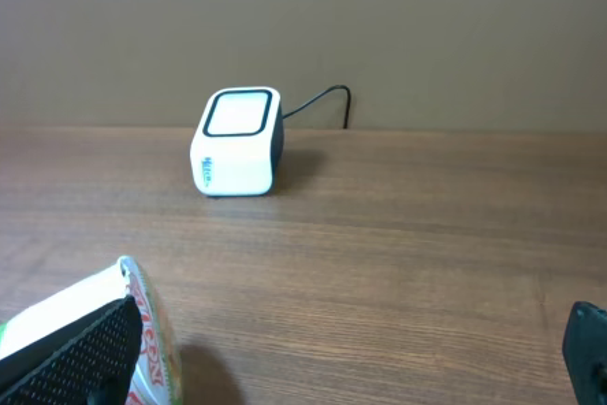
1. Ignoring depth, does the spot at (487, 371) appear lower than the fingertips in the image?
Yes.
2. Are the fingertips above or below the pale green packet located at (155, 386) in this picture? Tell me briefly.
In the picture, the fingertips are above the pale green packet located at (155, 386).
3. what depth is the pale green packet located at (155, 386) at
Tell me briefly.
Somewhere near 22.8 cm.
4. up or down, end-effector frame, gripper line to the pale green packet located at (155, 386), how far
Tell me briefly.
I'd say 13.0 cm down.
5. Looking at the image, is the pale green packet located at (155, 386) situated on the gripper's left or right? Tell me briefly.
Left, as far as I can tell.
